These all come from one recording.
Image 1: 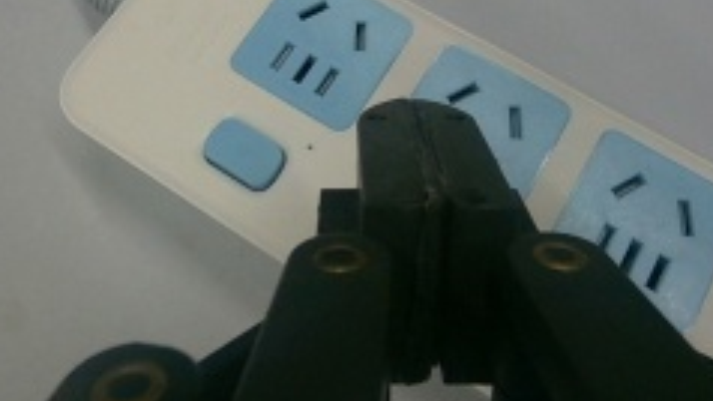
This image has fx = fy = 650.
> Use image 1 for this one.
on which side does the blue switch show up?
left
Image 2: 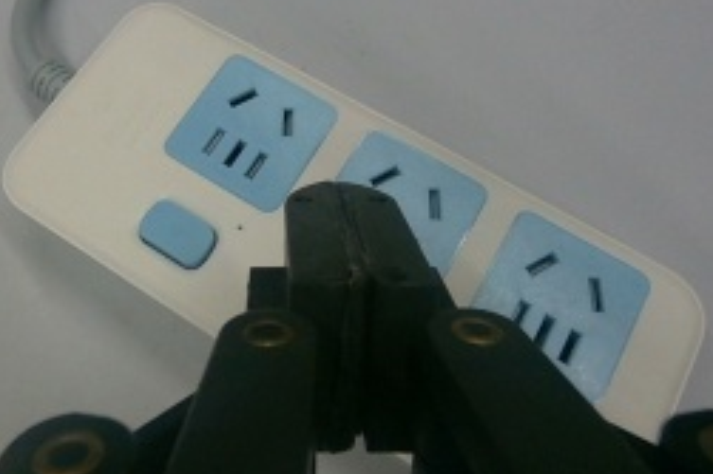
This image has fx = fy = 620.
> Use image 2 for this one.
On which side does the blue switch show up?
left
